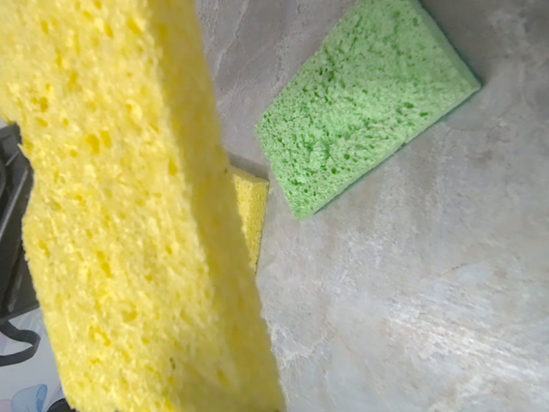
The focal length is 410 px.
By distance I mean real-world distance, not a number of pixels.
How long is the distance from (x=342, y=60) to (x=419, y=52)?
4.2 cm

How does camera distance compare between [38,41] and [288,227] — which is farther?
[288,227]

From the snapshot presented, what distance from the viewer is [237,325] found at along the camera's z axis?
91 mm

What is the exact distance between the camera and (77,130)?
0.093 metres

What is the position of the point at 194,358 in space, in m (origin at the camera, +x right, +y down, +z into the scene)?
(-0.020, 0.034, 0.095)

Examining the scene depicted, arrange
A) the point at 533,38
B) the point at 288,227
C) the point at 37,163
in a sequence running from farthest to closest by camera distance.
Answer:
the point at 288,227 > the point at 533,38 > the point at 37,163

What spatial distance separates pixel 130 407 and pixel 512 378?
0.179m

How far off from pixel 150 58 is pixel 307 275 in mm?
227

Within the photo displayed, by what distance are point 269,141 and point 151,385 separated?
187 mm

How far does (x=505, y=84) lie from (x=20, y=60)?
0.191 metres

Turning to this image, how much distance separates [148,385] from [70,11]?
0.297 ft

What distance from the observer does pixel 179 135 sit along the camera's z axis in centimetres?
8.1

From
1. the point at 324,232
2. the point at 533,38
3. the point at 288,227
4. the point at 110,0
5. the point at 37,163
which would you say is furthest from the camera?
the point at 288,227

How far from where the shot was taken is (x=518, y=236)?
0.200m

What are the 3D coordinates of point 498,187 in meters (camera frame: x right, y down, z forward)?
(0.097, -0.008, 0.203)

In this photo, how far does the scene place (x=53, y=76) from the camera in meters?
0.092

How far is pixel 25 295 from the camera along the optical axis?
14.8 centimetres

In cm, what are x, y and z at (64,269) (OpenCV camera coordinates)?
(-6.3, 1.8, 11.2)

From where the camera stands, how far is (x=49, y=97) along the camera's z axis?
9.6 cm

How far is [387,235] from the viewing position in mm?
243

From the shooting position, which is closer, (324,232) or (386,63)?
(386,63)

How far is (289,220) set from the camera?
29.3cm

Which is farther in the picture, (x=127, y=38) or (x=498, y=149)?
(x=498, y=149)
